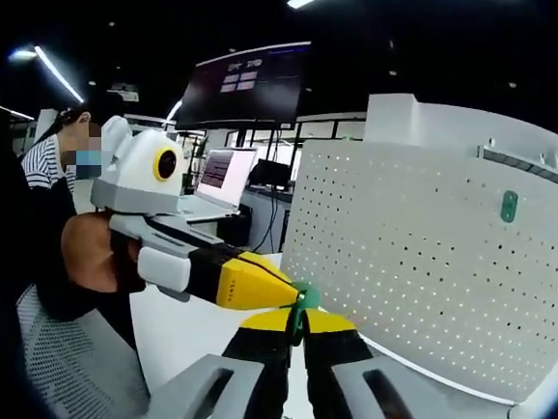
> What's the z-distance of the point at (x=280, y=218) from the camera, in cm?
Somewhere near 233.5 cm.
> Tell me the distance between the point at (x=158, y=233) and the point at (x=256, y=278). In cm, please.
Best guess: 7.1 cm.
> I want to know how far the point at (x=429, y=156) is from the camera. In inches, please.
Roughly 9.8 in from the viewpoint.
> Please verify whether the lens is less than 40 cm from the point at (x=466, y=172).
yes
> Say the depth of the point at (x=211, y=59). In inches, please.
I'd estimate 28.9 in.
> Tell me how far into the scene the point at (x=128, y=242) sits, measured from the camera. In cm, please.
10.1 cm.
